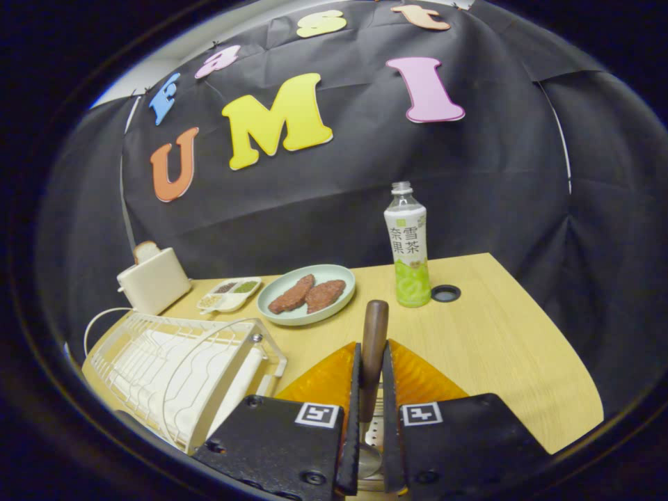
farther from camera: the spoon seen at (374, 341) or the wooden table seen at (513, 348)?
wooden table
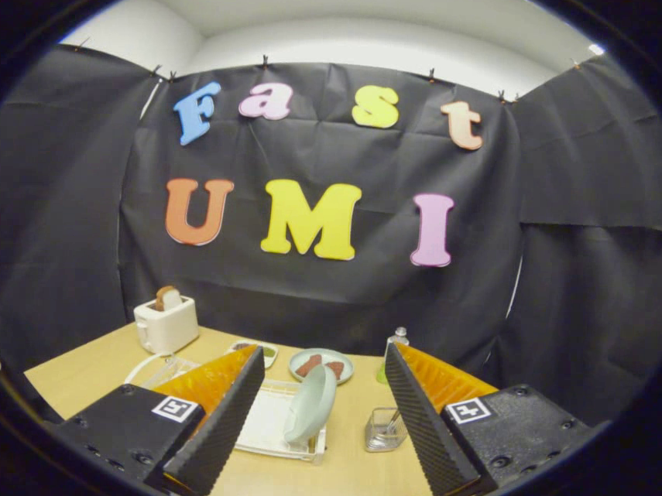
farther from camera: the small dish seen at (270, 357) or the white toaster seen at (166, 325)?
small dish
